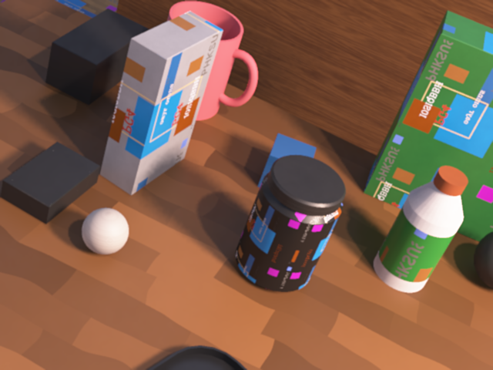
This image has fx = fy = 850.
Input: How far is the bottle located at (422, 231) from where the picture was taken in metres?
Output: 0.822 metres.
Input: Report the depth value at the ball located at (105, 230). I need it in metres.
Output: 0.762 metres.
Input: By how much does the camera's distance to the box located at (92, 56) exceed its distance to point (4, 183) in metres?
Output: 0.140 metres.
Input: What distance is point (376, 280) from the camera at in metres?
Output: 0.872 metres.
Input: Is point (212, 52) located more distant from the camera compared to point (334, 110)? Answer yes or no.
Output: No.
